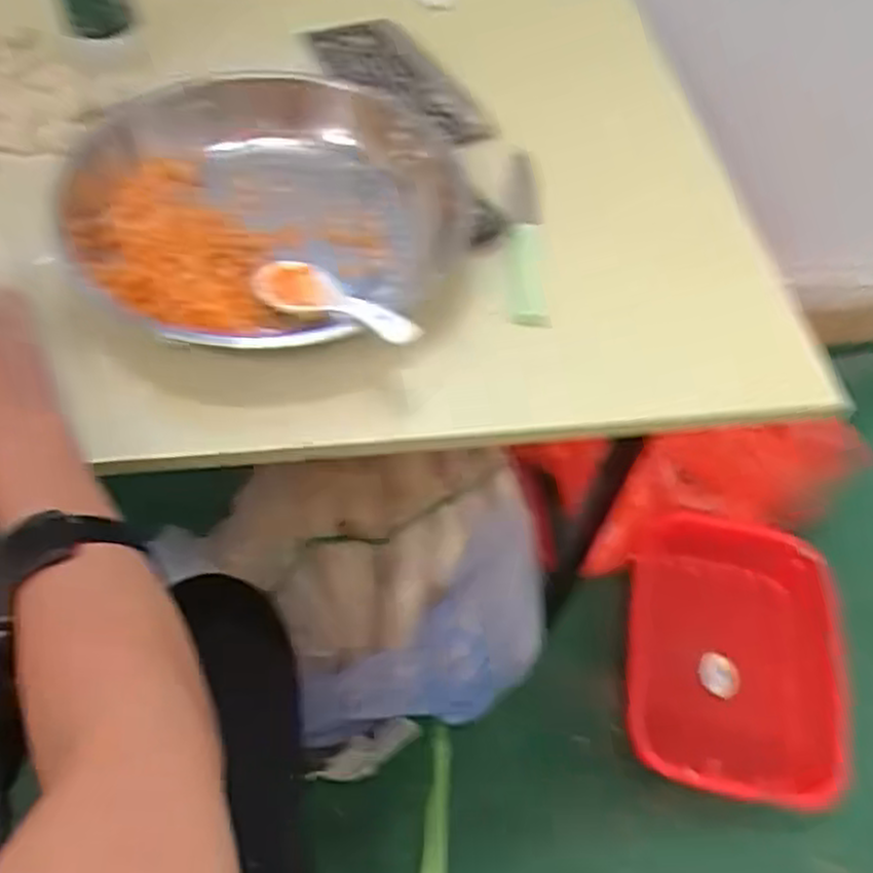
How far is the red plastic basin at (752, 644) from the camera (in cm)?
114.9
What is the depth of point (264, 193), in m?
0.562
